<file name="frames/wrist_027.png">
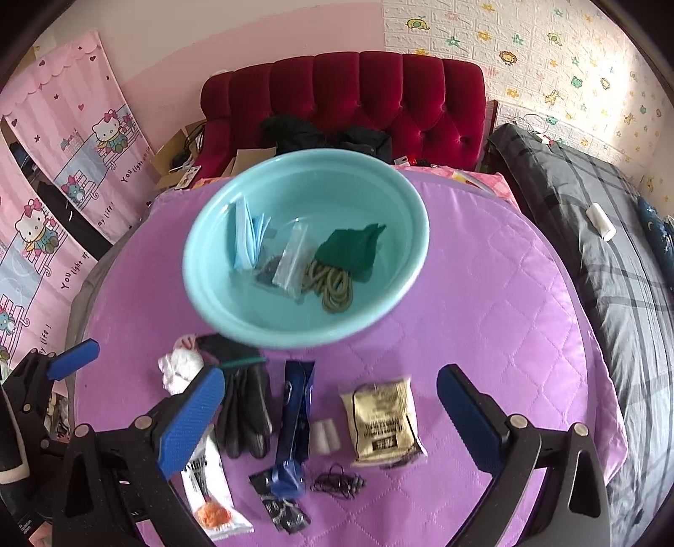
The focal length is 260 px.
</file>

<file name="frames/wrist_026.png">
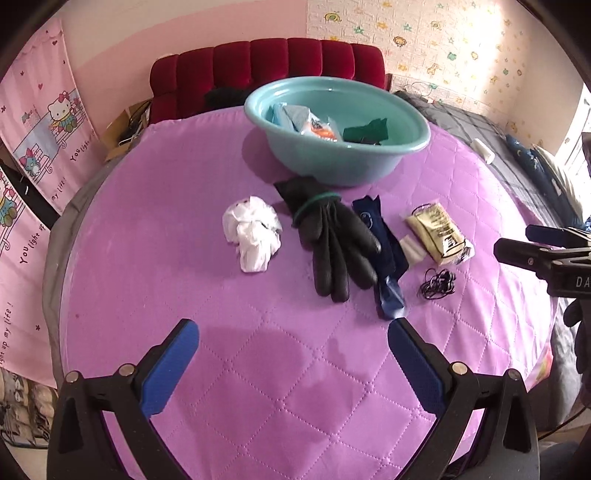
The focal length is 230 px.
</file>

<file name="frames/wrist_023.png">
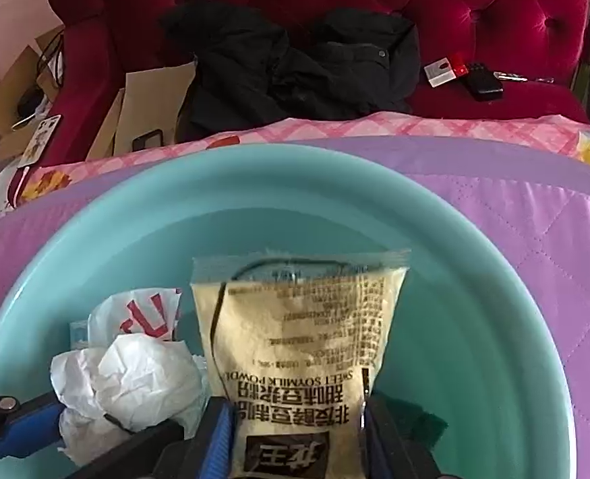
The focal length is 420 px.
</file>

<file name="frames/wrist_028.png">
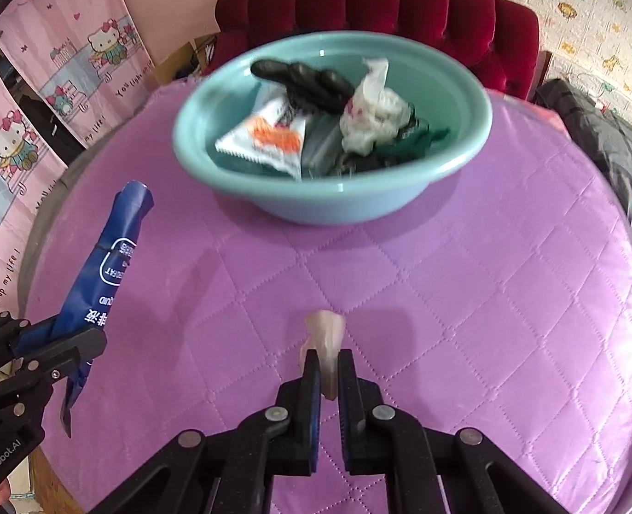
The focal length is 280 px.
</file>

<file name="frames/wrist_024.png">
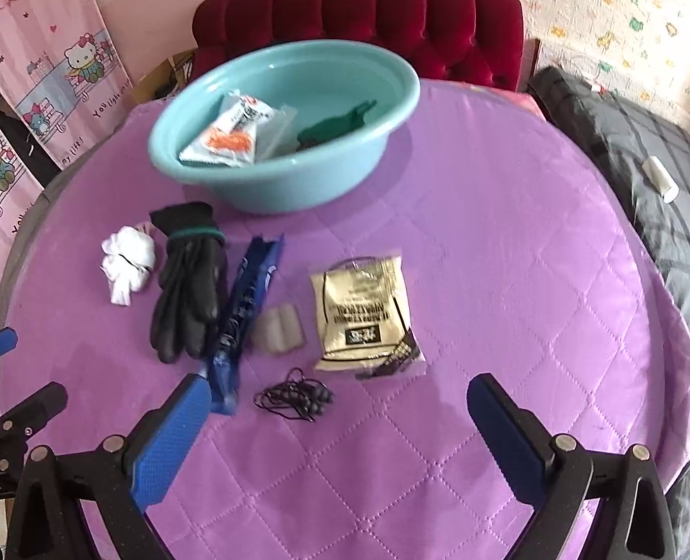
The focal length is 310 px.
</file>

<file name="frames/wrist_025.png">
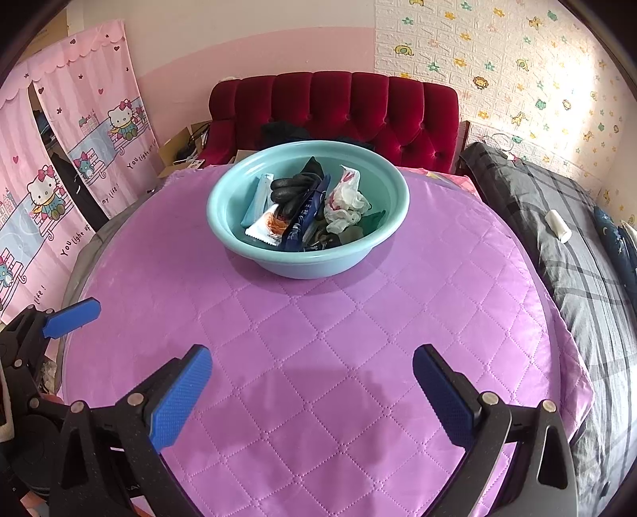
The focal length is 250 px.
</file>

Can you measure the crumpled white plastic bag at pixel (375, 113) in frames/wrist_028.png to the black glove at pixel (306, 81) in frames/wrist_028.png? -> I get 6.5 cm.
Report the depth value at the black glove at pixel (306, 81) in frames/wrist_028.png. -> The camera is 20.9 cm from the black glove at pixel (306, 81) in frames/wrist_028.png.
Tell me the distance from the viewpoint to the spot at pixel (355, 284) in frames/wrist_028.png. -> Around 22.4 cm.
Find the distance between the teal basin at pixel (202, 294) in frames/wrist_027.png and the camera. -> Roughly 23.9 cm from the viewpoint.
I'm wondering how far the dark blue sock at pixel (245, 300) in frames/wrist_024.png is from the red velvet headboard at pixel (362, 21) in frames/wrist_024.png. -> The distance is about 109.3 cm.
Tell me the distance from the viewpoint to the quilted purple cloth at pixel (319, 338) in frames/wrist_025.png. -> Estimated at 28.6 cm.
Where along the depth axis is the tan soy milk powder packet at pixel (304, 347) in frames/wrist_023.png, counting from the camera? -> 12.4 cm, roughly.
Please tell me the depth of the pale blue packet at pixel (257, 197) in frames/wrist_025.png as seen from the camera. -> Its depth is about 36.1 cm.
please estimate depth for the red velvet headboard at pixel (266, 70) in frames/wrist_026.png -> Somewhere near 83.8 cm.
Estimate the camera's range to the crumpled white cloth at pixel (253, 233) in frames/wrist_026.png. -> Approximately 21.4 cm.
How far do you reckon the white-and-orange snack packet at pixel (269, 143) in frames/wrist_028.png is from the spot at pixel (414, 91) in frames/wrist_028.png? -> That's roughly 17.3 cm.
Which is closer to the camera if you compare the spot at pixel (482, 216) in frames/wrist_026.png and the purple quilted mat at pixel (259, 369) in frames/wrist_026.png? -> Going with the purple quilted mat at pixel (259, 369) in frames/wrist_026.png.
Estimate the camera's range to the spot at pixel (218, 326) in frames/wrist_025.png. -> Its depth is about 30.2 cm.
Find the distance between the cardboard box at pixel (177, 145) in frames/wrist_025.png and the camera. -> 112.3 cm.
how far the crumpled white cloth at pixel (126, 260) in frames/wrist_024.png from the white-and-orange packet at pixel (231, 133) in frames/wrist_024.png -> roughly 16.2 cm
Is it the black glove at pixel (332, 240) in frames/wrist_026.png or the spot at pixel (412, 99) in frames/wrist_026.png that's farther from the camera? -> The more distant is the spot at pixel (412, 99) in frames/wrist_026.png.
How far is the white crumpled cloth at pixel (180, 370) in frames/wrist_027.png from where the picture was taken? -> Around 25.3 cm.
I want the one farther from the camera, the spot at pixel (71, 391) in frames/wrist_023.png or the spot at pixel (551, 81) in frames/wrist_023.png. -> The spot at pixel (551, 81) in frames/wrist_023.png is farther.
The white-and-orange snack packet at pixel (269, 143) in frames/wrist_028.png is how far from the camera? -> It's 21.8 cm away.
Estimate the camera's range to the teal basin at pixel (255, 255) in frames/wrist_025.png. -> I'd estimate 24.1 cm.
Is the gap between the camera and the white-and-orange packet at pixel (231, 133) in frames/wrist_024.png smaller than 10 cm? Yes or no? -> No
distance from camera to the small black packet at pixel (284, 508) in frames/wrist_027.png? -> Approximately 19.2 cm.
